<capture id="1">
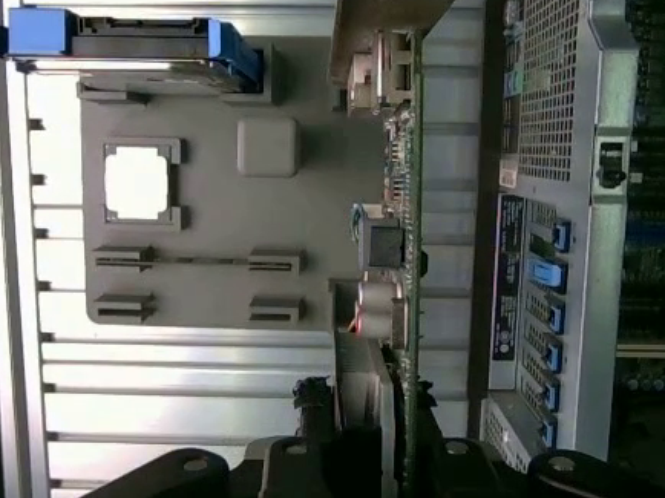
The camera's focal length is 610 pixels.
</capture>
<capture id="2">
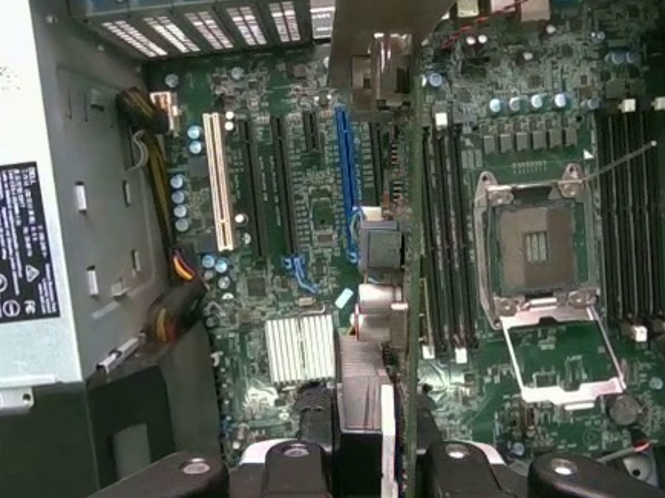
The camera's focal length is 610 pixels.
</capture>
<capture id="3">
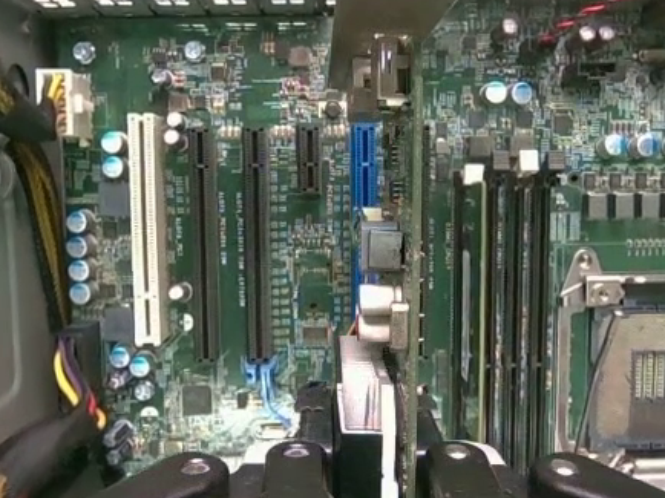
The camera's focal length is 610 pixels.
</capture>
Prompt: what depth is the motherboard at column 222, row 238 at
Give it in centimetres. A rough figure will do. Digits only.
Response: 23

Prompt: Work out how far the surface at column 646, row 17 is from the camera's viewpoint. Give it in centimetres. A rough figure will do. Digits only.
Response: 22

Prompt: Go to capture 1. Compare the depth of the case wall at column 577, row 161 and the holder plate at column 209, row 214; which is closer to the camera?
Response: case wall

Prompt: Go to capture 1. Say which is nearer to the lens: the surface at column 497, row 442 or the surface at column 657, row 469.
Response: surface at column 657, row 469

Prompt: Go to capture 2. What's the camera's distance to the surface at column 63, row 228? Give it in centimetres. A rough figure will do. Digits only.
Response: 25

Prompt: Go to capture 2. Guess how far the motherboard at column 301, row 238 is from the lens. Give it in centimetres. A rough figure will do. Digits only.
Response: 39

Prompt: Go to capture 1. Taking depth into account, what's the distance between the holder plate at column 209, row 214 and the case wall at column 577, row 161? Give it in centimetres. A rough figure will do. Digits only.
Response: 25

